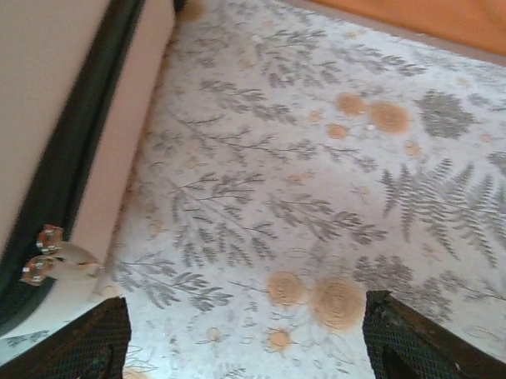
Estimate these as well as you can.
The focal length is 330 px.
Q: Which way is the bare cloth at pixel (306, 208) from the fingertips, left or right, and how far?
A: 2.2 inches to the right
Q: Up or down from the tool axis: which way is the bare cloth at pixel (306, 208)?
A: Down
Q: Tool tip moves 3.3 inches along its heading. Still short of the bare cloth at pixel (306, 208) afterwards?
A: Yes
